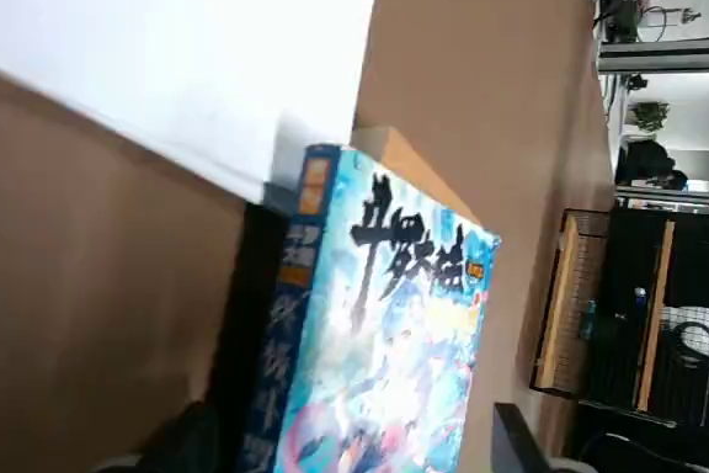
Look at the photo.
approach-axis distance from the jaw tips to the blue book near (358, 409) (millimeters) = 18
